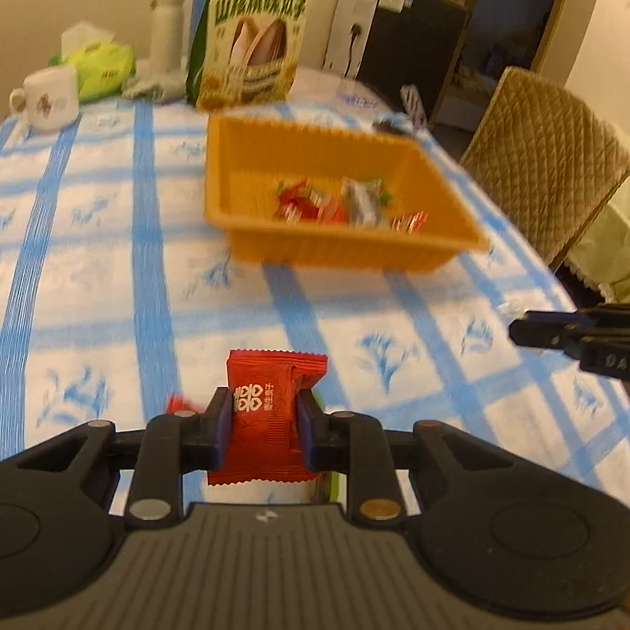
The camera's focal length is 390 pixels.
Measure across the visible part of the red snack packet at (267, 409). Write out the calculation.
Physical span ≈ 4.9 cm
Edge pixels: (262, 481), (272, 350)
Span in pixels = √((272 - 262)² + (481 - 350)²) = 131 px
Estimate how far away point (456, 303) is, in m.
0.374
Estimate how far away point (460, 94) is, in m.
2.715
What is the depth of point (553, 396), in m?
0.312
